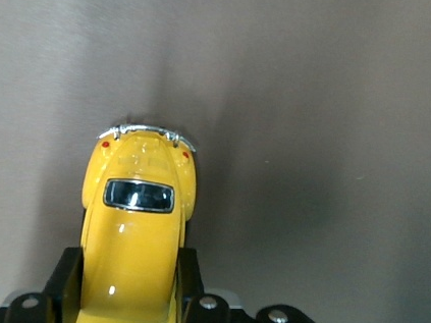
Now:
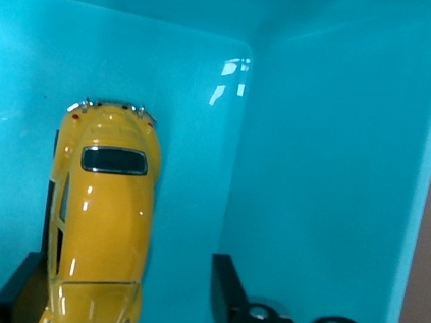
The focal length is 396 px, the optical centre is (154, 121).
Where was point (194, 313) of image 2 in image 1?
out of view
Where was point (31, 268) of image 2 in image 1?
on the gripper
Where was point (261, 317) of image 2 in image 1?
on the gripper
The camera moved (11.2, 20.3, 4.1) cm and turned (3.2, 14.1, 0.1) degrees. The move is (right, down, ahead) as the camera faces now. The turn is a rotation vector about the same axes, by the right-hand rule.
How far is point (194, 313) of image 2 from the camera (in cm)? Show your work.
In image 1: out of view, so can't triangulate
Depth ~ 20.7 cm
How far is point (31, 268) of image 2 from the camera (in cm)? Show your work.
In image 1: it moves with the camera, so can't triangulate
Depth ~ 14.2 cm
